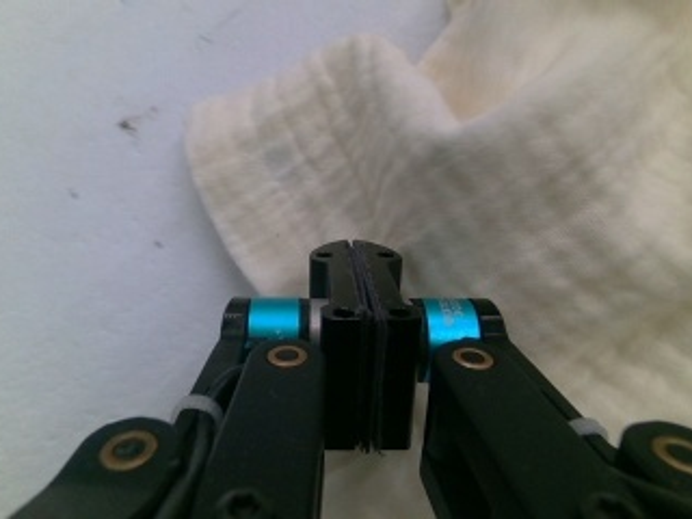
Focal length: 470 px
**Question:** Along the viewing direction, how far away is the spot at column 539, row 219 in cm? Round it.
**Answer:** In this image, the depth of the spot at column 539, row 219 is roughly 10cm.

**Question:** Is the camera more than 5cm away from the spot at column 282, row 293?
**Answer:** yes

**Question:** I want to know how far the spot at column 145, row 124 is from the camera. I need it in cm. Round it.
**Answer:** From the lens, the spot at column 145, row 124 is about 14cm away.

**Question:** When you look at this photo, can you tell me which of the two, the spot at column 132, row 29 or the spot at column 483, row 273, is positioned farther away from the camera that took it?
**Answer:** Of the spot at column 132, row 29 and the spot at column 483, row 273, the camera is farther from the spot at column 132, row 29.

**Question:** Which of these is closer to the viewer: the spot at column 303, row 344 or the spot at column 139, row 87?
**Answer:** Measured from the camera, the closer of the spot at column 303, row 344 and the spot at column 139, row 87 is the spot at column 303, row 344.

